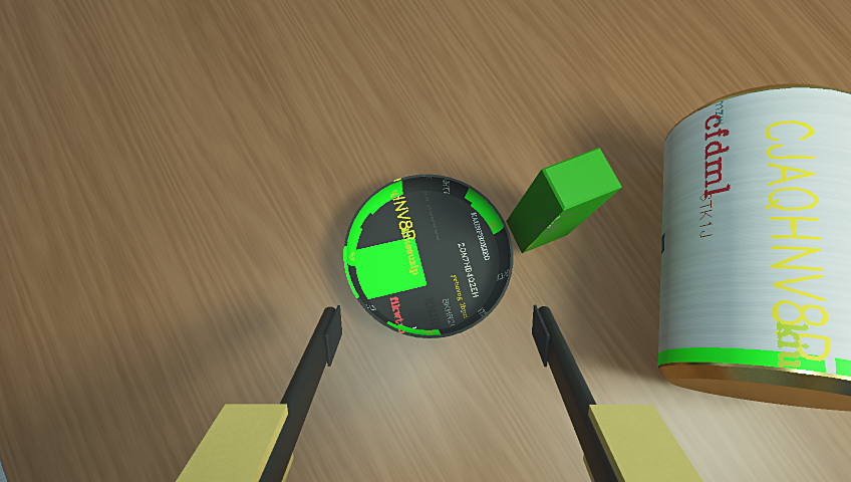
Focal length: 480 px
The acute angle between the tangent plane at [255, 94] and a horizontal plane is 0 degrees.
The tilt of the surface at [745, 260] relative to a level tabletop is 47 degrees.
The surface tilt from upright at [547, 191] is 1 degree.
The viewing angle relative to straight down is 17 degrees.
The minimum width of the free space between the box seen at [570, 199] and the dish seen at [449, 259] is 0.5 cm.
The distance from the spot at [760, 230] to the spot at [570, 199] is 6.3 cm.
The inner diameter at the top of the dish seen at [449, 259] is 7.1 cm.
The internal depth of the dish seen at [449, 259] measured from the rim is 0.9 cm.
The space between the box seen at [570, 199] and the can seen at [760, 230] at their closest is 3.1 cm.
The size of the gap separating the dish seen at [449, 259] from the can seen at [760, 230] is 6.0 cm.
